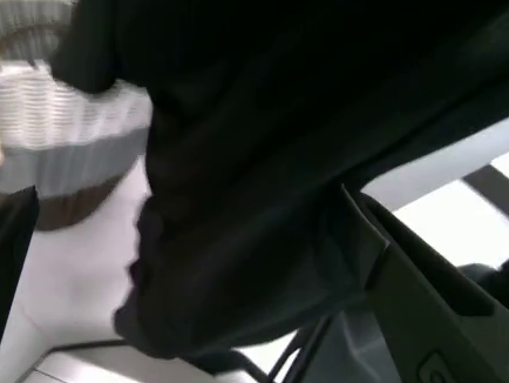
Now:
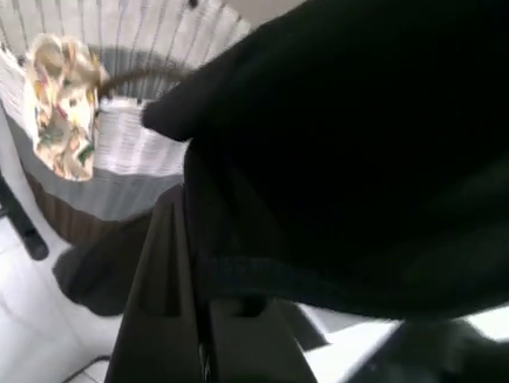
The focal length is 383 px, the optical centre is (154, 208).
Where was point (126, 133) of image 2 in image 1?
[28, 102]
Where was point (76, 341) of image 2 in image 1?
[35, 330]
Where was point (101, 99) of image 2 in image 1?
out of view
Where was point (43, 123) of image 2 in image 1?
out of view
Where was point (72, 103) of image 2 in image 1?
out of view
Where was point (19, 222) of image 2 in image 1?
out of view
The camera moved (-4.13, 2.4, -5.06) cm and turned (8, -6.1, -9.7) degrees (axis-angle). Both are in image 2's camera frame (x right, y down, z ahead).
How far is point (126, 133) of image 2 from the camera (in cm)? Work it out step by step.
In image 1: (28, 102)
Lens distortion: small
Corrected for the turn = (28, 102) rotated by (-8, 6.1, 9.7) degrees = (89, 144)
Disparity in x = 89 - 126 = -37 px
Pixels from centre = 89 - 154 = -65 px
Depth = (focal length * move right - pixels from centre * move ahead) / disparity = (383 * (-4.13) - (-65) * (-5.06)) / (-37) = (-1581.79 - 328.9) / (-37) = -1910.69 / (-37) = 51.6 cm
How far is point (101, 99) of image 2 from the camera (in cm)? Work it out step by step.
In image 1: out of view, so can't triangulate
Estimated depth ~ 47.2 cm
